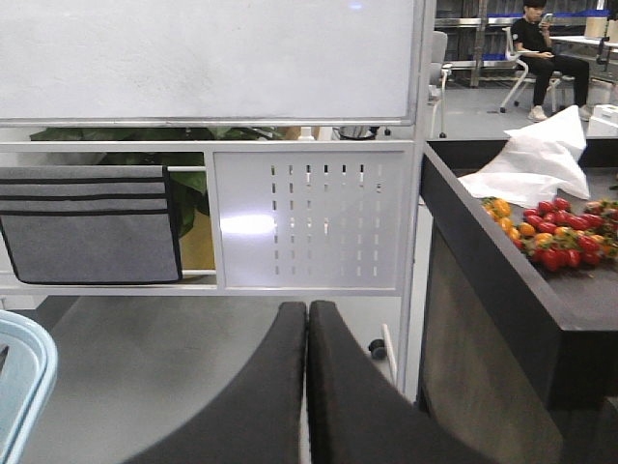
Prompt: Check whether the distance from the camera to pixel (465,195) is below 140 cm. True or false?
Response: true

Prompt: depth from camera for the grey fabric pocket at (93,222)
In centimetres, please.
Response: Its depth is about 111.8 cm.

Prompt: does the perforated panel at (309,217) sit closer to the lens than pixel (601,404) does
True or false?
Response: false

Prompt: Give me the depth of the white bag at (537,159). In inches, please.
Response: Approximately 41.7 in.

